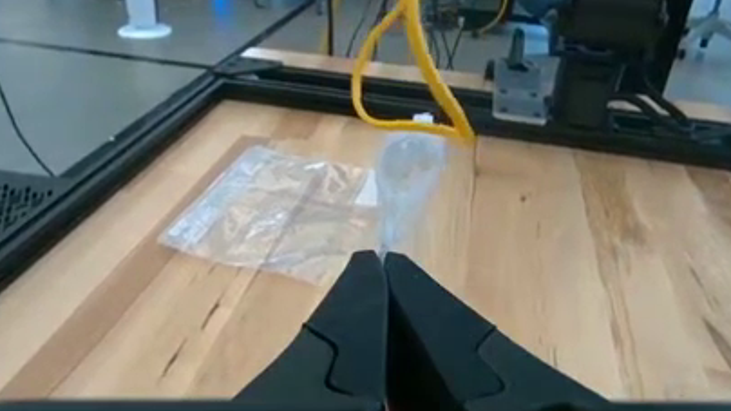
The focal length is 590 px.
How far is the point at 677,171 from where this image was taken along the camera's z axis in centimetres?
54.1

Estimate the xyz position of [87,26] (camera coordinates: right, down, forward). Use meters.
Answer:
(-1.589, -1.023, 3.204)

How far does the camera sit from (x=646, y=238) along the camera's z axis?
1.462ft

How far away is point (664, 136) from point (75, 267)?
0.510 metres

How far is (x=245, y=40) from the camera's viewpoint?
124.24 inches

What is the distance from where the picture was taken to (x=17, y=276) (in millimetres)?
352

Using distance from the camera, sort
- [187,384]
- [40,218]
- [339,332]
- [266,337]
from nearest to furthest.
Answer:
[339,332], [187,384], [266,337], [40,218]

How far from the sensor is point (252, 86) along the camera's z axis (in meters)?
0.611

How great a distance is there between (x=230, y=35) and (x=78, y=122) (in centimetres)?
128.1

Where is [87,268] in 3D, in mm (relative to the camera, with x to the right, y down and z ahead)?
(-179, 41, 366)

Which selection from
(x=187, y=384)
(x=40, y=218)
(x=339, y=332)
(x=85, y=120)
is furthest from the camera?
(x=85, y=120)

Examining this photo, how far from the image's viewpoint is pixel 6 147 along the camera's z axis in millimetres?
1982

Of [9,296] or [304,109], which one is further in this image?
[304,109]

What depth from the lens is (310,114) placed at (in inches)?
23.48

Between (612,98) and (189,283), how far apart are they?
42.1 cm

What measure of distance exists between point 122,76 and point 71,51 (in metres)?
0.490

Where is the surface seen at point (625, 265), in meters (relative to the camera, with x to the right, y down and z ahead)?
(0.177, 0.040, 0.415)

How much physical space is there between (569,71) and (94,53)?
284.5cm

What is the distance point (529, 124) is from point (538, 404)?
0.536 meters

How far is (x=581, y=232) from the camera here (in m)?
0.446

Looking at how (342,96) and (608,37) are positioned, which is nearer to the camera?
(608,37)

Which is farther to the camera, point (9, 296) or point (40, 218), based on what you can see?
point (40, 218)

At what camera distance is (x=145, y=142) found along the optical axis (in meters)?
0.488
